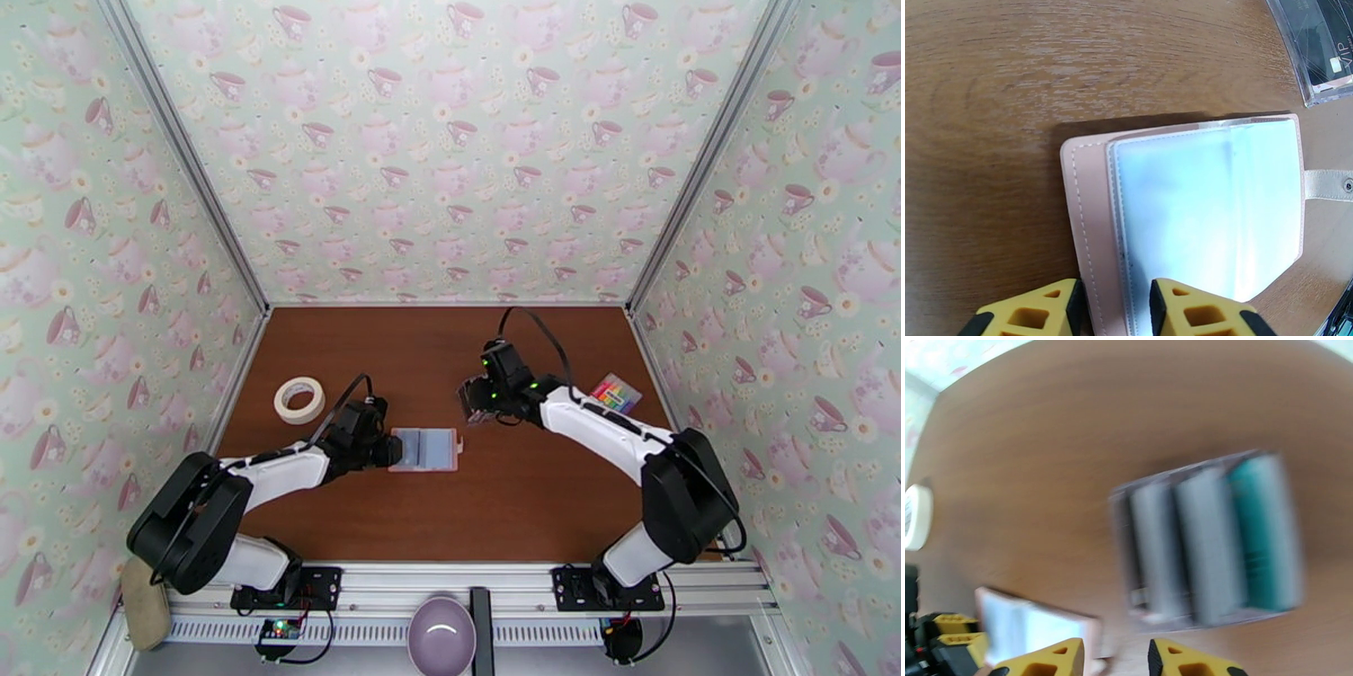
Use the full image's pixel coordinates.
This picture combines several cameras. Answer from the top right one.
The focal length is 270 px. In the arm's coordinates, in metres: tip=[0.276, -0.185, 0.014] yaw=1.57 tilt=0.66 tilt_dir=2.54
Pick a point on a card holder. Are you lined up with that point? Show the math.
Card holder: at (1183, 206)
Going straight down, the gripper lands at: (1128, 283)
Gap right in the picture ≈ 0.022 m
Gap up in the picture ≈ 0.027 m
Picture right, in the arm's axes = (cos(yaw), sin(yaw)) = (cos(1.57), sin(1.57)) = (0.001, 1.000)
Picture up, in the arm's axes = (-sin(yaw), cos(yaw)) = (-1.000, 0.001)
Move = gap right * picture right + gap up * picture up = 0.022 * (0.001, 1.000) + 0.027 * (-1.000, 0.001) = (-0.027, 0.022) m
Goal = tip + move = (0.276, -0.185) + (-0.027, 0.022) = (0.249, -0.163) m
Length of the move = sqrt((-0.027)^2 + 0.022^2) = 0.035 m
Lined up (within 0.02 m)? 0.035 >= 0.02, so no
